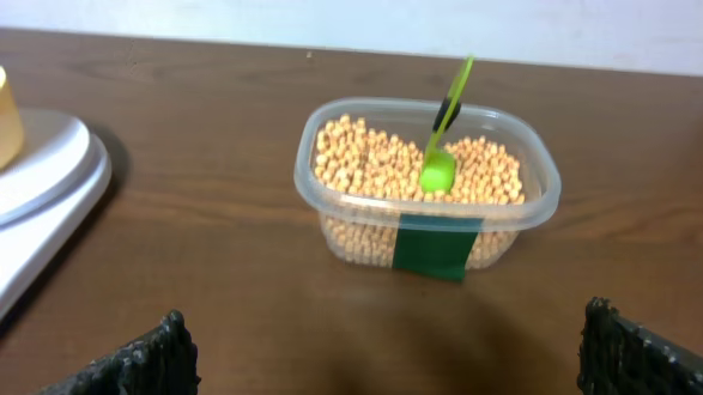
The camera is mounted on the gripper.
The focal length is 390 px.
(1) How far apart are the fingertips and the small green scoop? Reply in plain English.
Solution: The gap is 17.8 cm.
